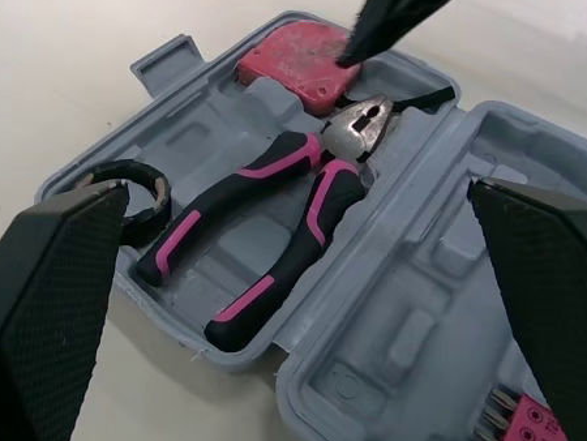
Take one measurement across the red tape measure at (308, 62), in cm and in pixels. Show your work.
Physical size ≈ 5.7 cm
Edge pixels: (261, 42), (352, 81)
Size in the image = √((352 − 261)² + (81 − 42)²) = 99 px
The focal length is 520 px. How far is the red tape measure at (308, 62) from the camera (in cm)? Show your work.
Distance from the camera = focal length × physical size ÷ size in the image = 520 × 5.7 ÷ 99 = 29.9 cm
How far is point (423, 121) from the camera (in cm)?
25.8
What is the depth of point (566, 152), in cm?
24.7
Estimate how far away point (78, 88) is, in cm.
28.9
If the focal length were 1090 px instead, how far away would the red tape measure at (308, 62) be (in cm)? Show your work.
Distance from the camera = focal length × physical size ÷ size in the image = 1090 × 5.7 ÷ 99 = 62.8 cm
